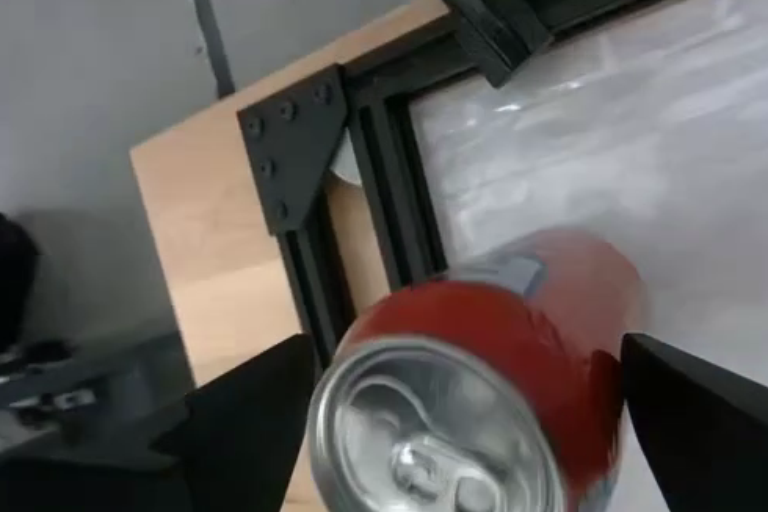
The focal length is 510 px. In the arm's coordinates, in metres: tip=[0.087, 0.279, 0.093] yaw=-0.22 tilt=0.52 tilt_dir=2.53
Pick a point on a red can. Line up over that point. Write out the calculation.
Red can: at (481, 406)
Going straight down, the gripper lands at: (462, 355)
Error right in the picture ≈ 0.011 m
Error up in the picture ≈ -0.002 m
Picture right, in the arm's axes = (cos(yaw), sin(yaw)) = (cos(-0.22), sin(-0.22)) = (0.976, -0.218)
Picture up, in the arm's axes = (-sin(yaw), cos(yaw)) = (0.218, 0.976)
Move = error right * picture right + error up * picture up = 0.011 * (0.976, -0.218) + (-0.002) * (0.218, 0.976) = (0.010, -0.004) m
Goal = tip + move = (0.087, 0.279) + (0.010, -0.004) = (0.097, 0.275) m
Length of the move = sqrt(0.010^2 + (-0.004)^2) = 0.011 m
Already lined up (within 0.02 m)? 0.011 < 0.02, so yes
